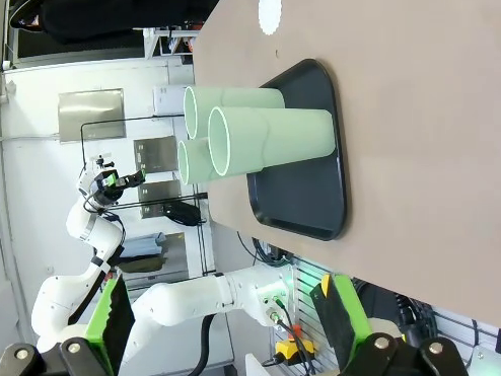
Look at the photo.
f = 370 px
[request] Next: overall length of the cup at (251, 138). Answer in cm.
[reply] 17.0 cm.
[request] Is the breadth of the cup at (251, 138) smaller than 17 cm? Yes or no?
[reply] Yes.
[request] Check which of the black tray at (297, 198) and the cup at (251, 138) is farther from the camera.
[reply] The black tray.
